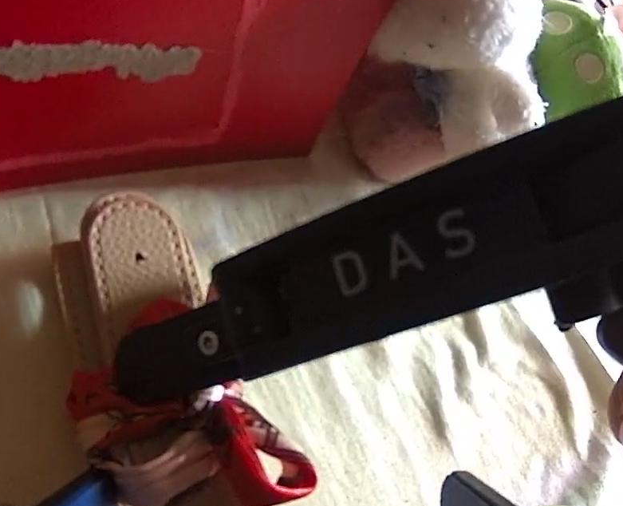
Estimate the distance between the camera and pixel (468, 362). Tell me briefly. Estimated at 23.4 cm.
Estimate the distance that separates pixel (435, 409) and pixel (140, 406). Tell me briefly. ~12.0 cm
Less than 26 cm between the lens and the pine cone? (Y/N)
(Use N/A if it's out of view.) N/A
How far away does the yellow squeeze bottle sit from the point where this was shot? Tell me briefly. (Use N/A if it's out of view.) N/A
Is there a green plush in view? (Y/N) Y
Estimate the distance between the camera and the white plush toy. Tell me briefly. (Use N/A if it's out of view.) Looks like 19.7 cm.
